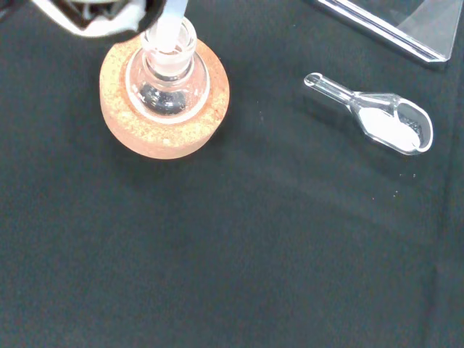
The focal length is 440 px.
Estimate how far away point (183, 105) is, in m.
0.26
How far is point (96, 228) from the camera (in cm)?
26.7
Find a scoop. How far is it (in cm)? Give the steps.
Pixel: (388, 119)
Edges: (304, 78), (432, 139)
Apparent size = sqrt((432 - 304)**2 + (139 - 78)**2) = 142 px
Actual size ~ 10.8 cm
Distance from the camera = focal length * actual size / apparent size = 440 * 10.8 / 142 = 33.5 cm
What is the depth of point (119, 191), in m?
0.28
